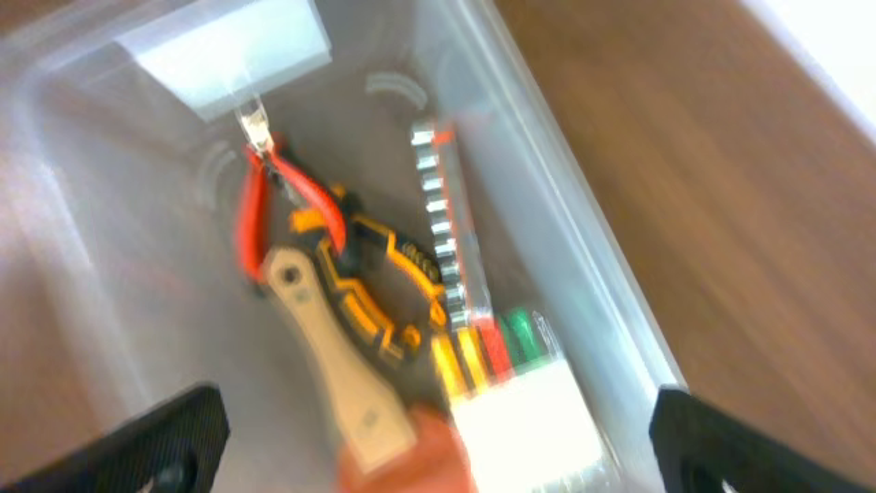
From the end effector fingertips to the tan tool handle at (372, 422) it is one hundred fifty-eight millimetres.
